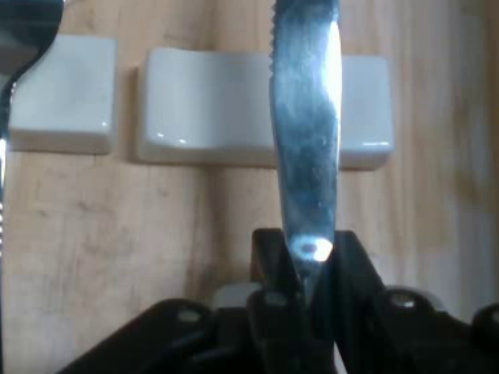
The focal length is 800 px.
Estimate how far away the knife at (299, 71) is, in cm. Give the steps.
Physical span ~ 1.5 cm
Edge pixels: (272, 71), (341, 71)
Span in the image = 341 - 272 = 69 px
Depth = focal length * physical span / span in the image = 800 * 1.5 / 69 = 17.4 cm
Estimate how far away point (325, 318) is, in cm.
16.6
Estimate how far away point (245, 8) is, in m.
0.262
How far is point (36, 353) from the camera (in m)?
0.221
